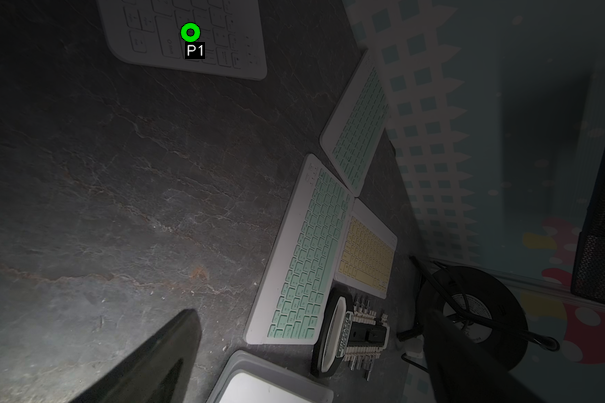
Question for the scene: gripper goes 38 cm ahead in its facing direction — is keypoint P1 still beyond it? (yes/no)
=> no
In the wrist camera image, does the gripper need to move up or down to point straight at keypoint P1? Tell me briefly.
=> Head up to aim at keypoint P1.
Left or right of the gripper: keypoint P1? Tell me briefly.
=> Hmm, left.
